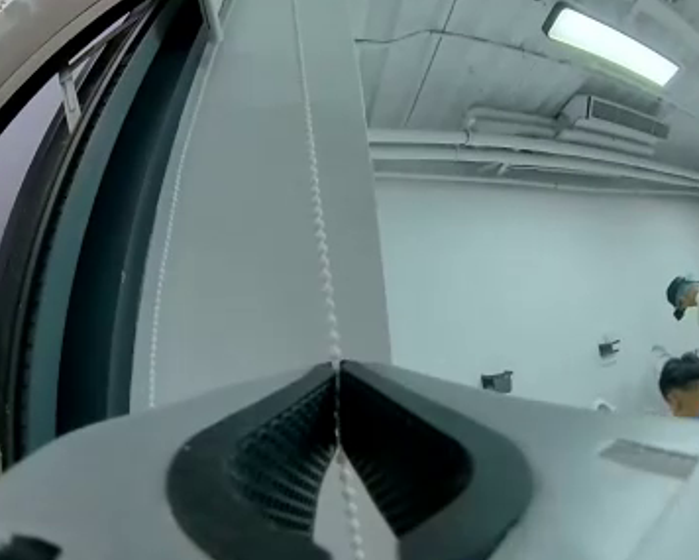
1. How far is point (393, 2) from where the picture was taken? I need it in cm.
It's 106.6 centimeters away.
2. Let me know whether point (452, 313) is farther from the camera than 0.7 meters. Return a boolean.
True
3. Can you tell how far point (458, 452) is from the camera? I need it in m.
Roughly 0.063 meters from the viewpoint.
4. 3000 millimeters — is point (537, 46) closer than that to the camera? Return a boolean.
True
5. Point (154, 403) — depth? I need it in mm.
About 220 millimeters from the camera.
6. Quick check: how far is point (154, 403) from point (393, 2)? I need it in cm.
Best guess: 172.8 centimeters.
